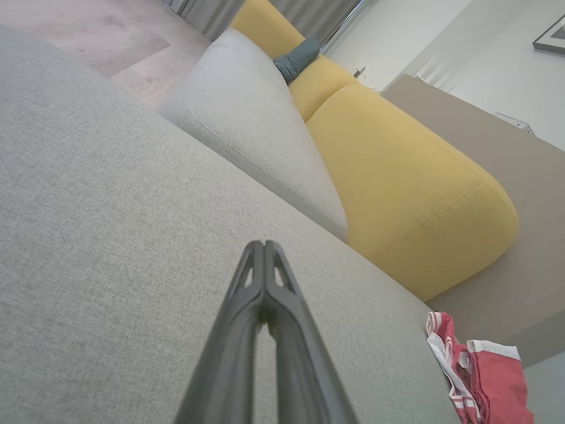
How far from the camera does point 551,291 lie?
28.16 inches

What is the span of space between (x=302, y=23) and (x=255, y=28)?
1.088m

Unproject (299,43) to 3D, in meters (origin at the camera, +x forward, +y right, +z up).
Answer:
(2.517, 0.140, 1.438)

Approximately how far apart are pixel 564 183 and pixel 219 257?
102.1 cm

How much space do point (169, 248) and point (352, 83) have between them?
1.664m

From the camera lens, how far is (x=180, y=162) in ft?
1.096

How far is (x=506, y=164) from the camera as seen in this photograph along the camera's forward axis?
0.992m

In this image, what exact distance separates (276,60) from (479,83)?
1444mm

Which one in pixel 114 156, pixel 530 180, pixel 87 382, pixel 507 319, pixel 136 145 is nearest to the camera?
pixel 87 382

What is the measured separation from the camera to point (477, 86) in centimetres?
166.6

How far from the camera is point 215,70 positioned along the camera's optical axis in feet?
2.958

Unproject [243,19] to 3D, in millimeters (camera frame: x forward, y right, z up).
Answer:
(2505, -334, 1667)

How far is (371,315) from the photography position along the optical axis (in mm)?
395

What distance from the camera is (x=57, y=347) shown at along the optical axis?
5.35 inches

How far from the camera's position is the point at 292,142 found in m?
0.845

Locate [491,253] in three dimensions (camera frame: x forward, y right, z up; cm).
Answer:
(79.0, 55.7, -11.1)

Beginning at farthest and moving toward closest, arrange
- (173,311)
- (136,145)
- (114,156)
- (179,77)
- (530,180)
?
(179,77) > (530,180) > (136,145) > (114,156) > (173,311)

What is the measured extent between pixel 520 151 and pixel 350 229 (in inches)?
25.05

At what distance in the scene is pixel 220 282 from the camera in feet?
0.792

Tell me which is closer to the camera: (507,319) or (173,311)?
(173,311)

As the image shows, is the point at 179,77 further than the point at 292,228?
Yes

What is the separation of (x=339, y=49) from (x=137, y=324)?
3.332 m

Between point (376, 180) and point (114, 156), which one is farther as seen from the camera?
point (376, 180)
